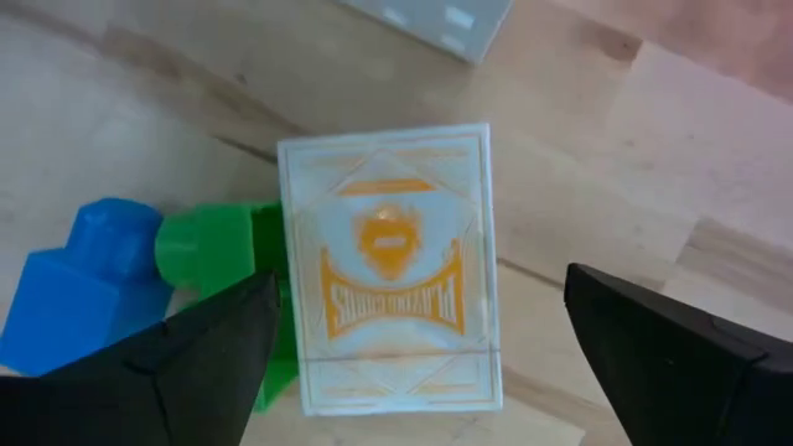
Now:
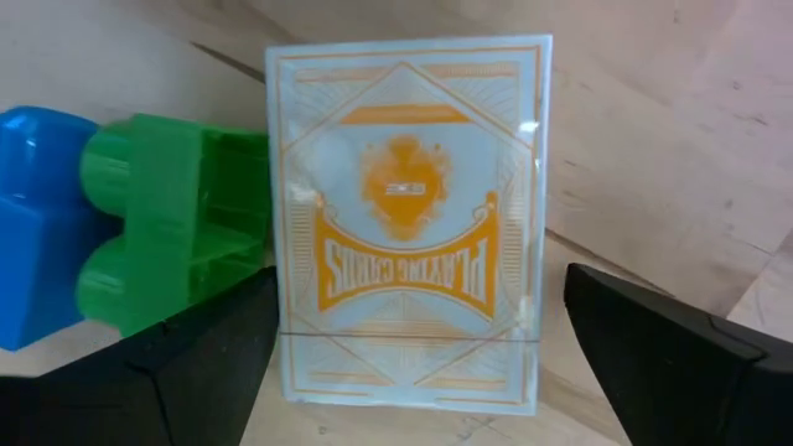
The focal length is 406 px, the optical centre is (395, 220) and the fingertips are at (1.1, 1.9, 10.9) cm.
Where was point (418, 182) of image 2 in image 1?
[399, 236]
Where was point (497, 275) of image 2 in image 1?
[464, 302]
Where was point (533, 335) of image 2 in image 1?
[495, 345]
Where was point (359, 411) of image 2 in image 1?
[367, 421]
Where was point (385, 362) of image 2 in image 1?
[384, 377]
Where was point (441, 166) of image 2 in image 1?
[415, 223]
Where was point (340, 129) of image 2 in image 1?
[337, 199]
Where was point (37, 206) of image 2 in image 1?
[114, 279]
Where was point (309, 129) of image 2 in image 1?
[313, 200]
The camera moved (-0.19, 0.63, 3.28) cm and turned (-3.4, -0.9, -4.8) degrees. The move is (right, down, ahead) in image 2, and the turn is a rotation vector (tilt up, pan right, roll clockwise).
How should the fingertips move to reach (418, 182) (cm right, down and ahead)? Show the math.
Match in image 1: (399, 236)
Lens distortion: small
Corrected for the turn = (399, 236) rotated by (3.4, 0.9, 4.8) degrees = (405, 212)
Parallax in y = 212 − 182 = 30 px
Pixels from centre = 212 − 220 = -8 px
Depth = (focal length × move down − pixels from centre × move ahead) / parallax = (406 × 0.63 − (-8) × 3.28) / 30 = (255.78 − (-26.24)) / 30 = 282.02 / 30 = 9.4 cm
Right of the camera = (x − centre x) × depth / focal length = (418 − 395) × 9.4 / 406 = 0.5 cm
Down from the camera = (y − centre y) × depth / focal length = (182 − 220) × 9.4 / 406 = -0.9 cm
Offset = (right, down, depth) − fingertips = (0.5, -0.9, 9.4) − (1.1, 1.9, 10.9) = (-0.6, -2.8, -1.5) cm
Between the fingers? no
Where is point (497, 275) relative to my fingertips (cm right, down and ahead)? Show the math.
Match in image 1: (464, 302)
Lens distortion: small
Corrected for the turn = (464, 302) rotated by (3.4, 0.9, 4.8) degrees = (464, 283)
Parallax in x = 464 − 497 = -33 px
Pixels from centre = 464 − 395 = 69 px
Depth = (focal length × move right − pixels from centre × move ahead) / parallax = (406 × (-0.19) − 69 × 3.28) / (-33) = (-77.14 − 226.32) / (-33) = -303.46 / (-33) = 9.2 cm
Right of the camera = (x − centre x) × depth / focal length = (497 − 395) × 9.2 / 406 = 2.3 cm
Down from the camera = (y − centre y) × depth / focal length = (275 − 220) × 9.2 / 406 = 1.2 cm
Offset = (right, down, depth) − fingertips = (2.3, 1.2, 9.2) − (1.1, 1.9, 10.9) = (1.2, -0.7, -1.7) cm
Between the fingers? maybe
